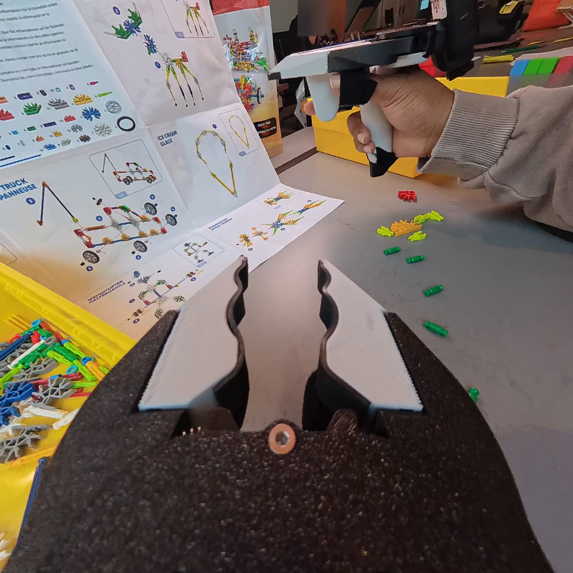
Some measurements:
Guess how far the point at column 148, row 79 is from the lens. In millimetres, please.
roughly 302mm

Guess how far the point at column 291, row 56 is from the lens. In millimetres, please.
roughly 241mm

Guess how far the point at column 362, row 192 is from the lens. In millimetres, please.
roughly 403mm

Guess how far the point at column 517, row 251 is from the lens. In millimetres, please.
roughly 260mm

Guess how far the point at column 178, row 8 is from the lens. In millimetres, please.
roughly 315mm

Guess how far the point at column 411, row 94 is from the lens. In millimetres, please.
roughly 239mm

